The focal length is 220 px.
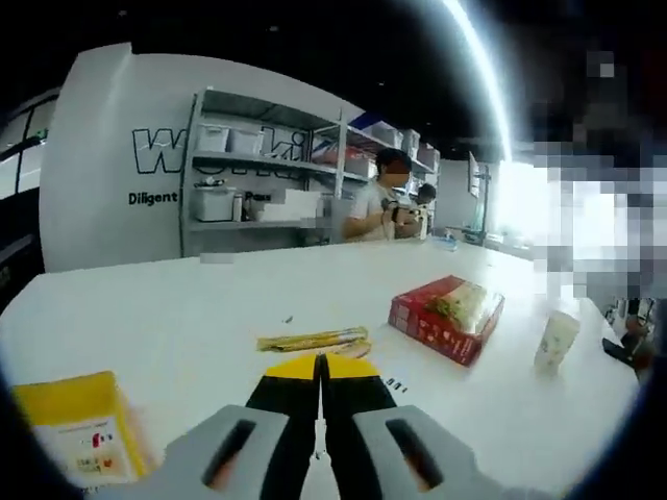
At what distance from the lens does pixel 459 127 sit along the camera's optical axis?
10.396 ft

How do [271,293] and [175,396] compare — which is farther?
[271,293]

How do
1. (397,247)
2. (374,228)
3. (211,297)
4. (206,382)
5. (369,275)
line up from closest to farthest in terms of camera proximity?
(206,382) → (211,297) → (369,275) → (397,247) → (374,228)

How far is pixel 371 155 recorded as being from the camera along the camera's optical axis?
3097mm

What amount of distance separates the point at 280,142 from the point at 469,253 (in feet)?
7.40

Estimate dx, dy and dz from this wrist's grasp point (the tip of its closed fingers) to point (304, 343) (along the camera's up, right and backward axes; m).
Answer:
(-0.063, -0.028, -0.137)

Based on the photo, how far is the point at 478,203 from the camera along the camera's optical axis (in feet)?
5.28

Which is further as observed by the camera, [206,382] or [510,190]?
[510,190]

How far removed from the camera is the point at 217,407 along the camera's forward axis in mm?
146

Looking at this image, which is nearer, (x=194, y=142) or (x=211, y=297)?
(x=211, y=297)

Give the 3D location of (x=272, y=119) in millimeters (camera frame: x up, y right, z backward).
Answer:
(1427, -600, -1981)

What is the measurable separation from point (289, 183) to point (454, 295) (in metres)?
2.43

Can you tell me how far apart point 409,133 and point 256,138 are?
2.58 m

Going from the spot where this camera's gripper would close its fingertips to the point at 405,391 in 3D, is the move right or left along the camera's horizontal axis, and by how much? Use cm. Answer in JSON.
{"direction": "right", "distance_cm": 8.6}

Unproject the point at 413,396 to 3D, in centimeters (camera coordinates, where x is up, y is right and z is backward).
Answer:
(-15.2, 9.0, -18.5)

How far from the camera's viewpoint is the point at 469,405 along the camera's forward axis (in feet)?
0.52

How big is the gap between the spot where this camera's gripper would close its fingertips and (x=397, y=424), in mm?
78

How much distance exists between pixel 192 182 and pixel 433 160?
13.809ft

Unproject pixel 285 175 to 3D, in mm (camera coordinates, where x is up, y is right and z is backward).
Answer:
(907, -512, -2428)

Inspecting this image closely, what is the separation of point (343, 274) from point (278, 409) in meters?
0.51

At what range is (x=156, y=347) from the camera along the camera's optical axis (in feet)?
0.64

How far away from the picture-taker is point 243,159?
5.130 feet

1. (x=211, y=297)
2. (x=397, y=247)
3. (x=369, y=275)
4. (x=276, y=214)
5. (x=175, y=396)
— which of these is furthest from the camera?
(x=276, y=214)

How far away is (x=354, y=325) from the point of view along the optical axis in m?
0.33

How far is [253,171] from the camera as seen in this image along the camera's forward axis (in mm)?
2173

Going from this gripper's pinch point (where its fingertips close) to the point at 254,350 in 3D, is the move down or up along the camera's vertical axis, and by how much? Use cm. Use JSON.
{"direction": "down", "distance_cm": 7.0}

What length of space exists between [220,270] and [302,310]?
271mm
